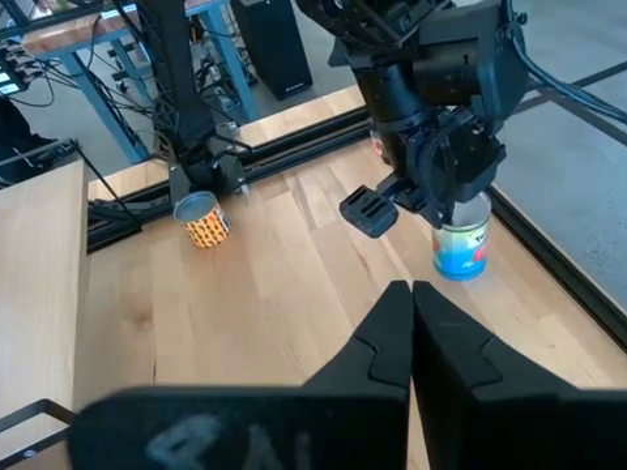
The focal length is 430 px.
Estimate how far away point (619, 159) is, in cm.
182.8
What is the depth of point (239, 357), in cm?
50.4
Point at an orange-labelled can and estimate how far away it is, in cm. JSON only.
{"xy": [200, 216], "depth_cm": 60.9}
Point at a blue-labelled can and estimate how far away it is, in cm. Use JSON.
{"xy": [461, 239], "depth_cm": 46.7}
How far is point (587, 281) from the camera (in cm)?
47.4
